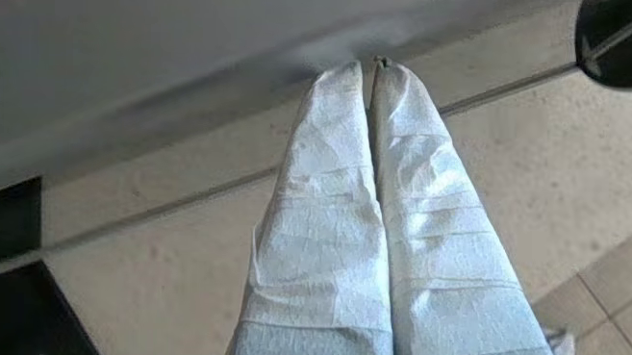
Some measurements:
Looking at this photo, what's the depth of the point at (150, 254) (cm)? 38.7
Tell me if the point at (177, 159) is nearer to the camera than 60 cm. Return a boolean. true
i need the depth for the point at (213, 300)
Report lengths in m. 0.384
